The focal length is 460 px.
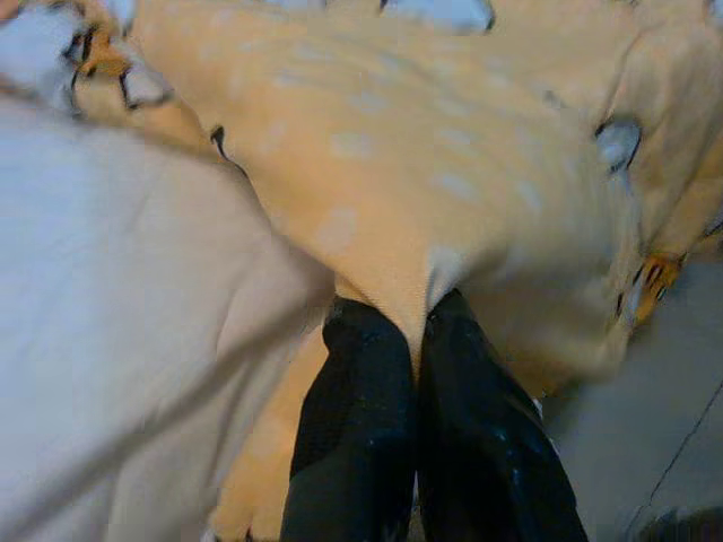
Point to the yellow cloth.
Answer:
[453, 191]

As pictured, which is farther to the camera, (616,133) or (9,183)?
(616,133)

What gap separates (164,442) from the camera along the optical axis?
9.62 inches

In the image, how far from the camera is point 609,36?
0.441 m

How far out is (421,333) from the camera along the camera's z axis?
0.075 m

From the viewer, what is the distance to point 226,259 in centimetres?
28.5

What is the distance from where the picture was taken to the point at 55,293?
269 mm

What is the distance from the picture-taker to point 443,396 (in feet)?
0.215

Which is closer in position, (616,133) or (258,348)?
(258,348)

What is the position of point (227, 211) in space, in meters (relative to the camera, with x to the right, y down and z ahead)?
(-0.093, -0.041, 0.309)

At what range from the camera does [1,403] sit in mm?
230

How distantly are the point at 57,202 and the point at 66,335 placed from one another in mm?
114

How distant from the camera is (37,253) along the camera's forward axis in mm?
287

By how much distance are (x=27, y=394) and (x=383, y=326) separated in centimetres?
24.2

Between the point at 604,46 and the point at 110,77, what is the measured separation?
1.445 ft

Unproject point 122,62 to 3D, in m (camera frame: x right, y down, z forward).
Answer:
(-0.199, -0.173, 0.372)

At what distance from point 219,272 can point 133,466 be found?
114 millimetres

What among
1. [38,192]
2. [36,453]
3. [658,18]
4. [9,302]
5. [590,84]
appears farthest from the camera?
[658,18]
